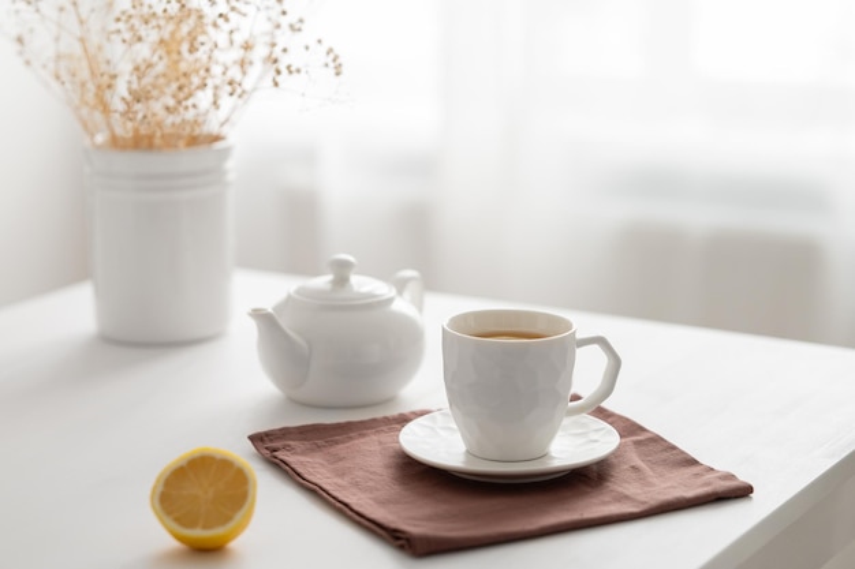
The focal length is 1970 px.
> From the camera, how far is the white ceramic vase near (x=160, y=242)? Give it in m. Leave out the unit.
1.67
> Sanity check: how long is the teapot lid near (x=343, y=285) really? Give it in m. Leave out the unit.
0.07
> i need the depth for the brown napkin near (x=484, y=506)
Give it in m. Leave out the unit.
1.29
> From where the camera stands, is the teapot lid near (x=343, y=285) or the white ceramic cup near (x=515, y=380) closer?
white ceramic cup
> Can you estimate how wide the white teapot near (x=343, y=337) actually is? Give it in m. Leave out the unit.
0.13
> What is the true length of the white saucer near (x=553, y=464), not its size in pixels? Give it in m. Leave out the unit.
0.15
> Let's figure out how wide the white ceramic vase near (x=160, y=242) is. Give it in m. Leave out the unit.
0.12
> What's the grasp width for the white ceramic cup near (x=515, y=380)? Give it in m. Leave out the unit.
0.10
